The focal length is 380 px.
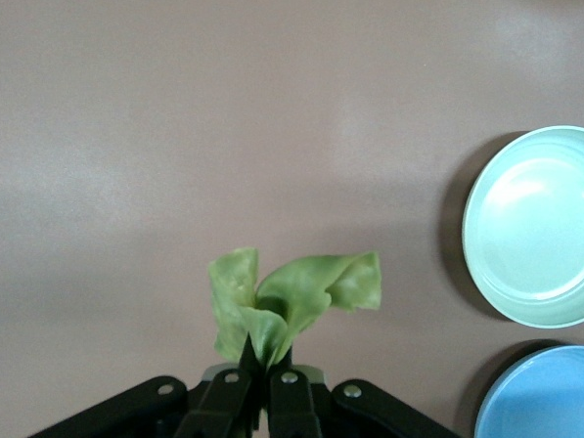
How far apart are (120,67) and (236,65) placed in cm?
10.0

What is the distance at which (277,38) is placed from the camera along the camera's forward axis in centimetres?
34.3

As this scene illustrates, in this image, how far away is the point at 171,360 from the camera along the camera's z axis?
357 millimetres

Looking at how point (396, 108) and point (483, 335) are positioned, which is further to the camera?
point (483, 335)

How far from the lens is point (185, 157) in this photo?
1.124 feet

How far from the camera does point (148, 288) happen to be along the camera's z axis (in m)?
0.349

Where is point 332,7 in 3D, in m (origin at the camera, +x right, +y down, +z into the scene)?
(0.037, -0.195, 0.345)

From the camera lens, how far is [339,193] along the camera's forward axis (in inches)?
14.24

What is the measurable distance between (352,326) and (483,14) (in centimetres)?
32.9

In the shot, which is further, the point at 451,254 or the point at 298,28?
the point at 451,254

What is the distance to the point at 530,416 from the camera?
39.0 centimetres

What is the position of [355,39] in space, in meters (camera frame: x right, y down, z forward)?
(0.059, -0.167, 0.350)

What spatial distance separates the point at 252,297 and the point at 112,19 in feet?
0.999

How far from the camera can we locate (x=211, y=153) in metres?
0.345

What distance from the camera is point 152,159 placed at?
1.114 feet

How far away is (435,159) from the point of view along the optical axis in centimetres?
36.9

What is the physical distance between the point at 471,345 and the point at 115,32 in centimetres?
45.3

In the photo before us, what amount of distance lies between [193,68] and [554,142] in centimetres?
35.0

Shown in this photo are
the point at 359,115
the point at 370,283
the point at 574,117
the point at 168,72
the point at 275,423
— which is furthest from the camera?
the point at 574,117

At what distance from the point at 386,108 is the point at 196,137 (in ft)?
0.593

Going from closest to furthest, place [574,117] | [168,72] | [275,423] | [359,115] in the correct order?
[275,423] < [168,72] < [359,115] < [574,117]

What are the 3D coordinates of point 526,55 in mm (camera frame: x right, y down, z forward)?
(232, -162, 370)

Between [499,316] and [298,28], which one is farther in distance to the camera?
[499,316]
